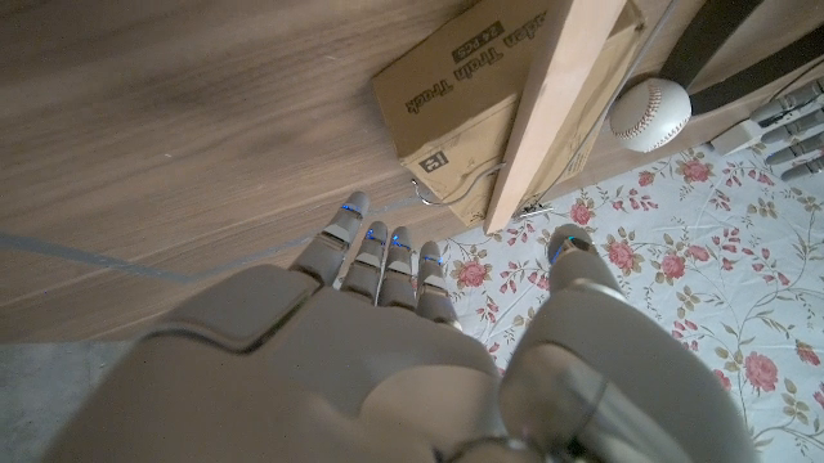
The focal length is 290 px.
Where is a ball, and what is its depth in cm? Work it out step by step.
Position in the image: (650, 113)
Opposite edges: (630, 89), (671, 138)
Apparent size = sqrt((671 - 630)^2 + (138 - 89)^2) = 64 px
Actual size ≈ 6.7 cm
Depth = focal length * actual size / apparent size = 290 * 6.7 / 64 = 30.4 cm
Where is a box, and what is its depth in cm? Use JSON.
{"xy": [447, 90], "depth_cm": 17.8}
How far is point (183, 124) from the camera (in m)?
0.180
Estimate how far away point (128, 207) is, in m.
0.227
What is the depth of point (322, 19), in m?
0.155
